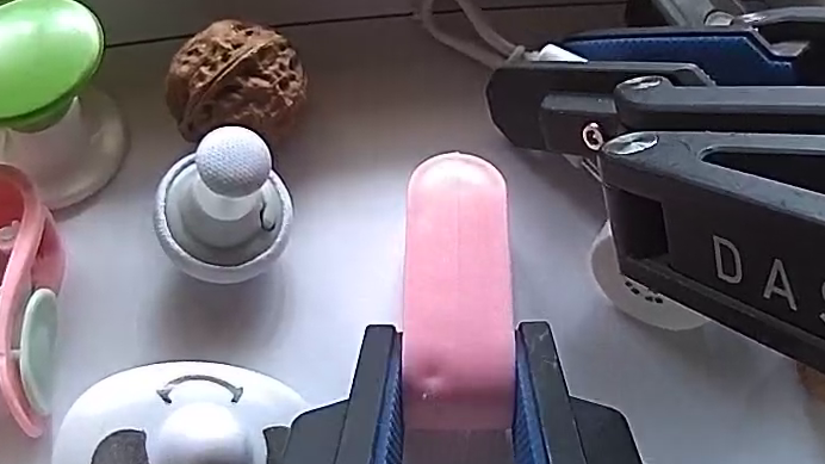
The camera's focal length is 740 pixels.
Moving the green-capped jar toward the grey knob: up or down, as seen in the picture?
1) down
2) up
1
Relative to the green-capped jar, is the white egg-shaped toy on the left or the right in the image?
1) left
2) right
2
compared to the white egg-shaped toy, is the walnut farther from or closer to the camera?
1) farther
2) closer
1
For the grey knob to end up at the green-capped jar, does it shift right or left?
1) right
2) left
2
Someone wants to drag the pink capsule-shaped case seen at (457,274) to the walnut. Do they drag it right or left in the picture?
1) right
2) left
2
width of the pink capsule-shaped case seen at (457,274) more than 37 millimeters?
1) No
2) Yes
1
